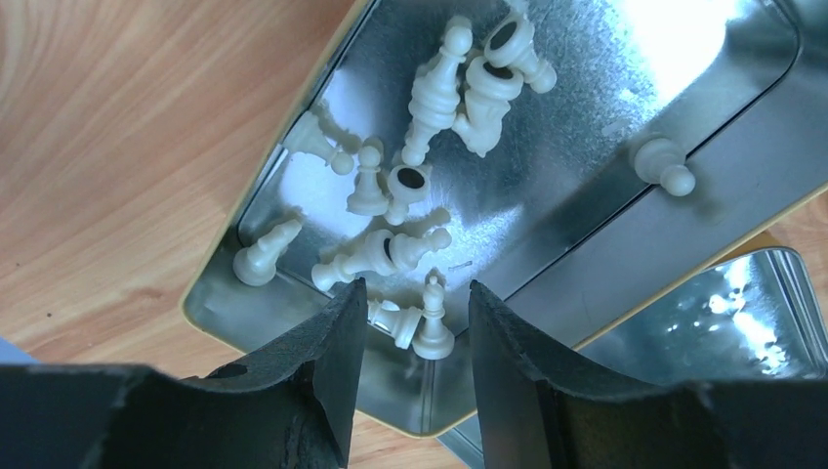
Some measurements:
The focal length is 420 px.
What's the remaining forward stroke to the white pawn seen at <254, 261> in inches? Just the number. -> 0.8
Determine whether the white pawn seen at <254, 261> is positioned to the right of the gripper in the frame. -> nope
